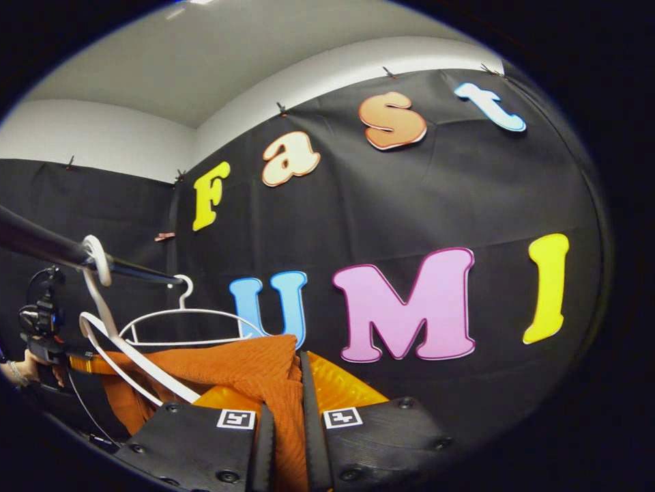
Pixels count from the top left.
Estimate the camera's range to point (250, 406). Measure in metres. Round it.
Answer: 0.06m.
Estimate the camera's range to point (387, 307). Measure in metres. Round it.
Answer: 0.47m.
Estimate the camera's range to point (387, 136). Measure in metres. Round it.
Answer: 0.53m.
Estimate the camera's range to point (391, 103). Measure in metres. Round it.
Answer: 0.54m.
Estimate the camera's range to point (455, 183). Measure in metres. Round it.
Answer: 0.44m.
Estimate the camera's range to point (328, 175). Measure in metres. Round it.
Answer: 0.60m.
